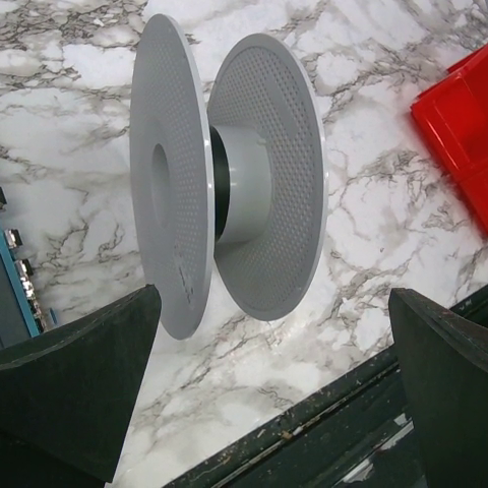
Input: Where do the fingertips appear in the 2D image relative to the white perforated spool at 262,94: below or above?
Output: The fingertips appear below the white perforated spool at 262,94 in the 2D image.
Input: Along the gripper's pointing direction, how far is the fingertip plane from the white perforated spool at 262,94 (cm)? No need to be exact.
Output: 16cm in the pointing direction.
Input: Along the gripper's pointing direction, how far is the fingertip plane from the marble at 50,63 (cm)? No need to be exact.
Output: 25cm in the pointing direction.
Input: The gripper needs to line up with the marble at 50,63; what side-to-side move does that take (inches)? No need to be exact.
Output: It comes to 8in to the left.
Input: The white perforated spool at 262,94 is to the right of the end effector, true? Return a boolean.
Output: False
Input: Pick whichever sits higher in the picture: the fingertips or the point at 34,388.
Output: The fingertips are higher in the picture.
